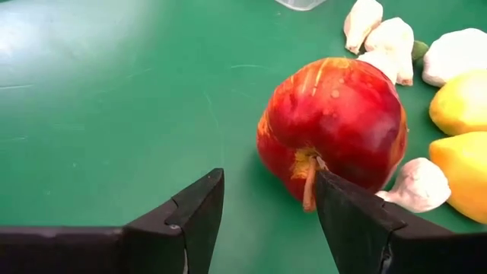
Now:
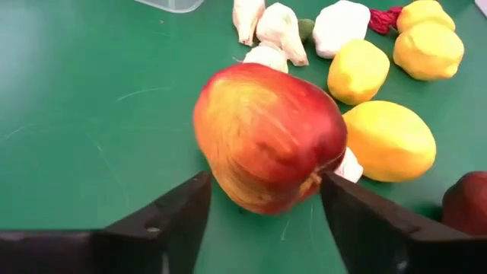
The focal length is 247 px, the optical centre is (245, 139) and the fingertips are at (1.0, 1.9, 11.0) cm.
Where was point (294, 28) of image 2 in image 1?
[407, 46]
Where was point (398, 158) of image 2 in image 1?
out of view
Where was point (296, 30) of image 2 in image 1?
[409, 49]
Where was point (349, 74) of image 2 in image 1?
[464, 102]
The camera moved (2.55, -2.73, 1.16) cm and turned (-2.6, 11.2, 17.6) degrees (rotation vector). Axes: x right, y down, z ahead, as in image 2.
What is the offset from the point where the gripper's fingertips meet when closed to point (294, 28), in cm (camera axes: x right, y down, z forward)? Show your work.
In image 1: (407, 46)
Lens distortion: small, but the parallax is too slight for a reliable depth
Depth by eye ≈ 24.1 cm
Right of the camera = (x − centre x) × depth / focal length = (294 − 245) × 24.1 / 247 = 4.8 cm
Down from the camera = (y − centre y) × depth / focal length = (28 − 139) × 24.1 / 247 = -10.8 cm
From the fingertips = (right, down, depth) − fingertips = (4.8, -10.8, 24.1) − (1.0, 1.9, 11.0) = (3.8, -12.7, 13.1) cm
Between the fingers? no
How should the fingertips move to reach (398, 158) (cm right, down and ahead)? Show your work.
In image 1: out of view, so can't triangulate
Depth by eye ≈ 17.0 cm
Right of the camera = (x − centre x) × depth / focal length = (398 − 245) × 17.0 / 247 = 10.5 cm
Down from the camera = (y − centre y) × depth / focal length = (158 − 139) × 17.0 / 247 = 1.3 cm
From the fingertips = (right, down, depth) − fingertips = (10.5, 1.3, 17.0) − (1.0, 1.9, 11.0) = (9.5, -0.6, 6.0) cm
Between the fingers? no
